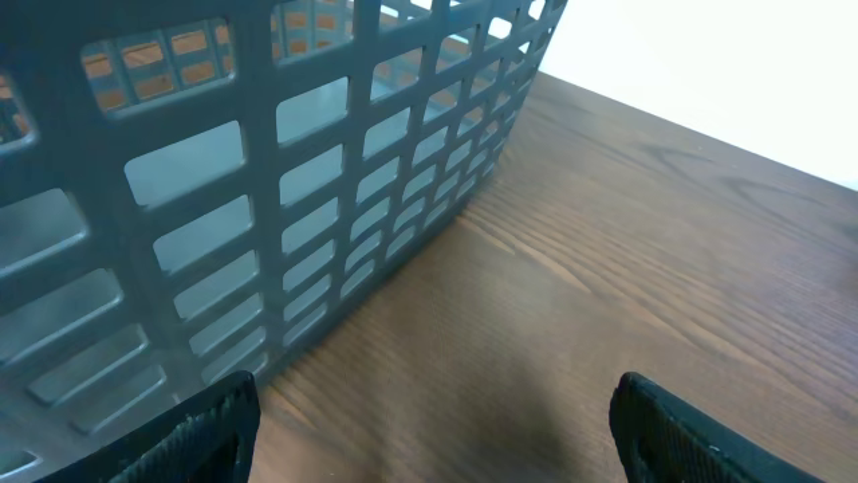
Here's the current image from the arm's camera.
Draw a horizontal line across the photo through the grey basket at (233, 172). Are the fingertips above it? Nope.
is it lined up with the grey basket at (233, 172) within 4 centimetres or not Nope.
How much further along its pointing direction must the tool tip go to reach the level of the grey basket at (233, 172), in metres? 0.03 metres.
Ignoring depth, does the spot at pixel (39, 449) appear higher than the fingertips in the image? Nope.
